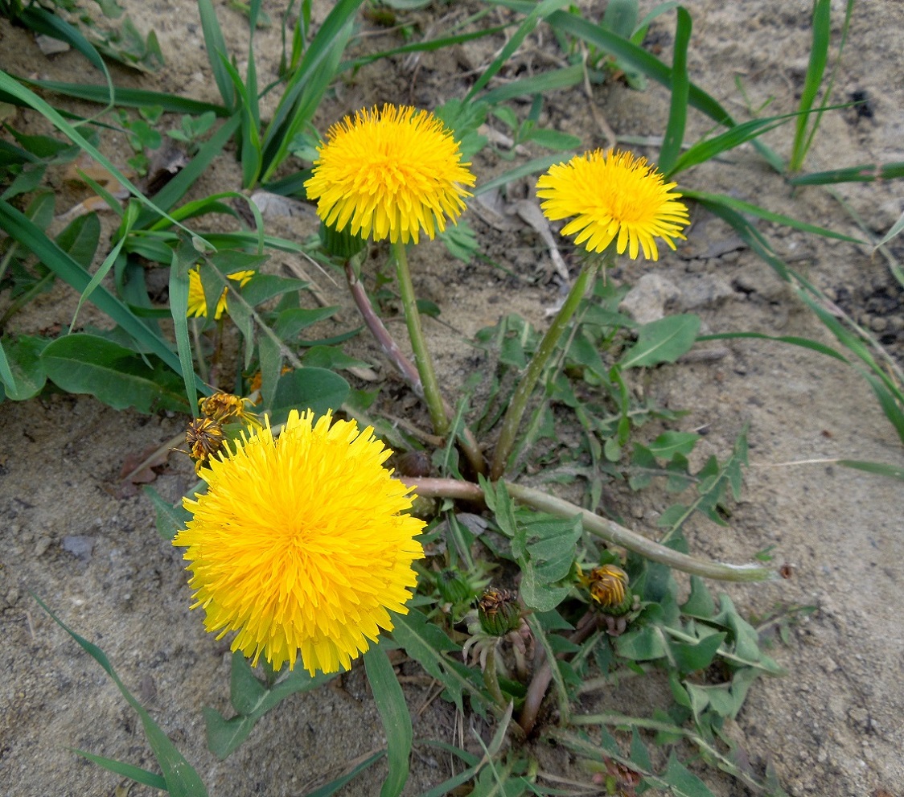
Q1. Quick check: width of the yellow dandelion flower at (301, 542)?
A1. 4.0 cm

Q2. What's the distance to the serrated green leaf at (113, 373) from the camera position?
A2. 16.0 cm

Q3. please estimate depth for the long grass leaf at (649, 71)
A3. 19.9 cm

Q4. From the camera's point of view, is the thick green stem at (597, 529) or the yellow dandelion flower at (301, 542) farther away?
A4. the thick green stem

